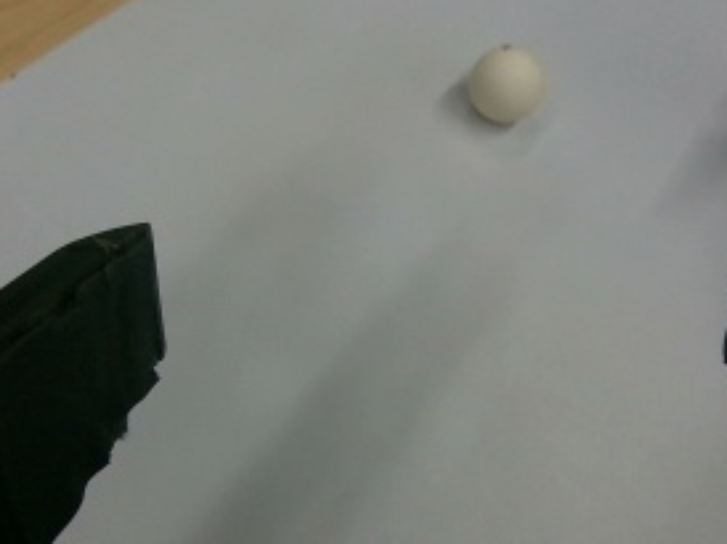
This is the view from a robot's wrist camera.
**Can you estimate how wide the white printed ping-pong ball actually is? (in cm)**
3.9

